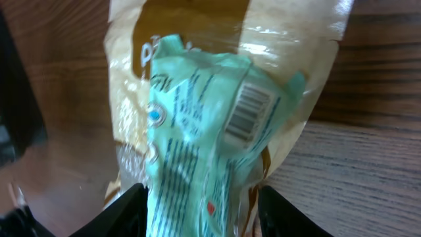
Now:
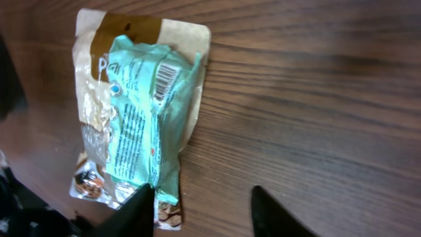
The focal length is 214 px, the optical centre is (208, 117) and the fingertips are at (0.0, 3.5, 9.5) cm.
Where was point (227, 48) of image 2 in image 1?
[390, 20]
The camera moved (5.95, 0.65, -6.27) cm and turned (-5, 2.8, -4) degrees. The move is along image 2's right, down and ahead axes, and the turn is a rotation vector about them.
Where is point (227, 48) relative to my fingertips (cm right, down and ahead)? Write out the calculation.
Same point in image 1: (390, 20)
Lens distortion: small
Without the rotation = (390, 20) rotated by (5, -2.8, 4) degrees = (386, 14)
Disparity in x = 386 - 227 = 159 px
Pixels from centre = 386 - 208 = 178 px
Depth = (focal length × move right - pixels from centre × move ahead) / disparity = (214 × 5.95 - 178 × (-6.27)) / 159 = (1273.3 - (-1116.06)) / 159 = 2389.36 / 159 = 15.0 cm
Right of the camera = (x - centre x) × depth / focal length = (227 - 208) × 15.0 / 214 = 1.3 cm
Down from the camera = (y - centre y) × depth / focal length = (48 - 117) × 15.0 / 214 = -4.8 cm
From the fingertips = (right, down, depth) - fingertips = (1.3, -4.8, 15.0) - (0.0, 3.5, 9.5) = (1.3, -8.3, 5.5) cm
If I closed now, would that point be between the fingertips? no
